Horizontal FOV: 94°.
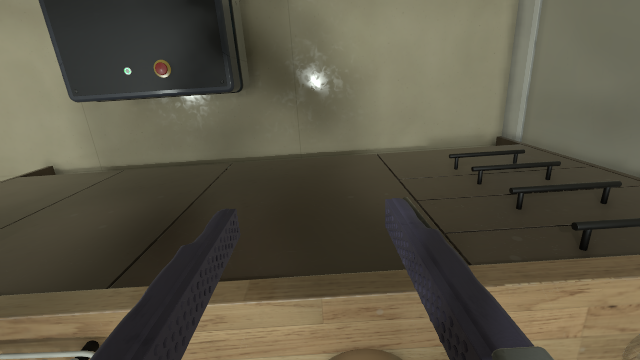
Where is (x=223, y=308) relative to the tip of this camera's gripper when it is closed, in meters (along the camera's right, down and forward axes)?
(-0.097, 0.114, 0.148)

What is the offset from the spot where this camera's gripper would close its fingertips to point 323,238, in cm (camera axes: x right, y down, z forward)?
(1.0, 7.8, 34.2)

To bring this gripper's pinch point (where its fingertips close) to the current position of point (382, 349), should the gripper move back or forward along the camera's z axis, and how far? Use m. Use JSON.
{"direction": "forward", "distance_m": 0.169}

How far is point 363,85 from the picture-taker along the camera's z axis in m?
1.12

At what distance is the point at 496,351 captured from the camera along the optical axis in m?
0.07

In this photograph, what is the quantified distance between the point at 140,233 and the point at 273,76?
2.417ft

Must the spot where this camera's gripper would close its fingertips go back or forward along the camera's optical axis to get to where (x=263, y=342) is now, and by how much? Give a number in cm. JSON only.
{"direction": "forward", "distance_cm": 16.3}

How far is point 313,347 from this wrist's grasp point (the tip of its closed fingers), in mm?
235

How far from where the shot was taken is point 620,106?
72.9 cm

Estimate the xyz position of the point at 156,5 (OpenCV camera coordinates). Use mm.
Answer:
(-433, -462, 796)

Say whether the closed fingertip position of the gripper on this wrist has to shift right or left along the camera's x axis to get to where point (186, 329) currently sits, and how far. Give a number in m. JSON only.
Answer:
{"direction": "left", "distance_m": 0.039}

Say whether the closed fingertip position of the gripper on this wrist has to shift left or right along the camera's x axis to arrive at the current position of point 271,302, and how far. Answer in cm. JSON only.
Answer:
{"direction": "left", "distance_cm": 4.6}

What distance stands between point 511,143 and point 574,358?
3.014ft

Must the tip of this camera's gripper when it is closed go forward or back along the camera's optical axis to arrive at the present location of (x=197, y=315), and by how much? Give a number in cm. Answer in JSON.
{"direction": "back", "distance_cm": 5.9}

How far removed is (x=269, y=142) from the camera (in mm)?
1179

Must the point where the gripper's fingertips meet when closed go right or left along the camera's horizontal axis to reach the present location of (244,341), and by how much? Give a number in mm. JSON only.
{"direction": "left", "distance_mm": 78}

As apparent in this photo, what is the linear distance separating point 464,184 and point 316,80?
0.66 metres

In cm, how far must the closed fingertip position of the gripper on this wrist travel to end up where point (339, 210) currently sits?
45.1

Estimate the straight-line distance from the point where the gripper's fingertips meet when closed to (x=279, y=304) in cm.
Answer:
18.8

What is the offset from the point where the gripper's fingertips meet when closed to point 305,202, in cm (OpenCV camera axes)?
(-2.8, 2.9, 49.8)
